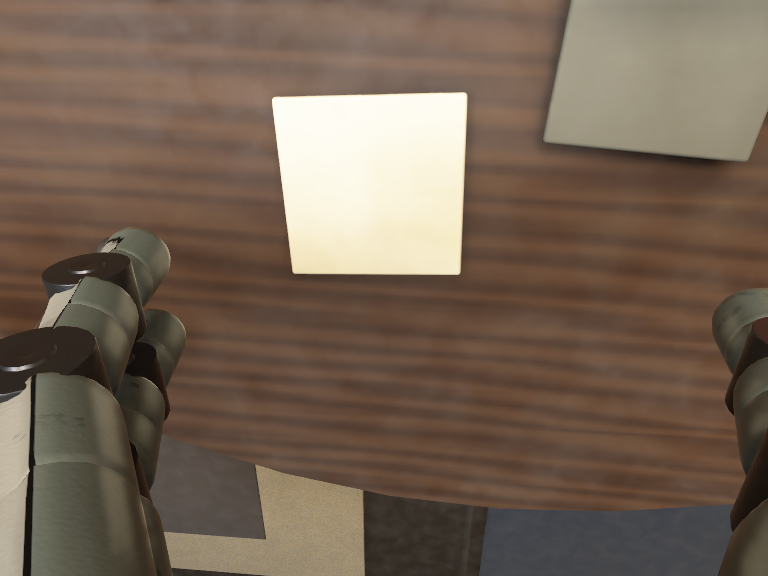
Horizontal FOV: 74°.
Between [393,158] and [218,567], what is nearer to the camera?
[393,158]

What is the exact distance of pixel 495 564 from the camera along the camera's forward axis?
151.6cm

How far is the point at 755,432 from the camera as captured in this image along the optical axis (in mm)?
83

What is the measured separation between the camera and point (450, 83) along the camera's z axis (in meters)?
0.242

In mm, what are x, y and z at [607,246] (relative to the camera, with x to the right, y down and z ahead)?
(119, -22, 271)

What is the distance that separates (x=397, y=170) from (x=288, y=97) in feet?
0.208

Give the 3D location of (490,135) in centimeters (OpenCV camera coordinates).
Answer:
(5.3, -7.5, 25.1)

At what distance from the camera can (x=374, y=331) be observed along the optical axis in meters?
0.306

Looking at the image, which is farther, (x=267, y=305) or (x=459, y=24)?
(x=267, y=305)

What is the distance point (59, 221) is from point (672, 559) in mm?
1733

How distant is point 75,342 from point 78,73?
9.33 inches

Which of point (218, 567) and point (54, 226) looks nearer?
point (54, 226)

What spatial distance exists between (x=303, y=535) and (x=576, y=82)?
5.181ft

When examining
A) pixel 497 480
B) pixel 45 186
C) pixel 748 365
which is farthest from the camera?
pixel 497 480

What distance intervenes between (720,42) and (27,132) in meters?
0.334

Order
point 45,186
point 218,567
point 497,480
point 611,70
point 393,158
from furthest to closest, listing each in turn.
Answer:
1. point 218,567
2. point 497,480
3. point 45,186
4. point 393,158
5. point 611,70

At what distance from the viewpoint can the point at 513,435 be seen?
0.333 metres

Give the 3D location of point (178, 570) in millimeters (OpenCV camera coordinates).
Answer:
(-674, 926, 1666)

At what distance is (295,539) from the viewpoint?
153.8 centimetres

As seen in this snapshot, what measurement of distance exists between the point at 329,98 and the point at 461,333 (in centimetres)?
15.0

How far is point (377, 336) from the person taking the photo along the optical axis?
1.010 feet

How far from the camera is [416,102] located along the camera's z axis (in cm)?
24.2

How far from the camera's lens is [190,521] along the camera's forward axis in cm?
153.6
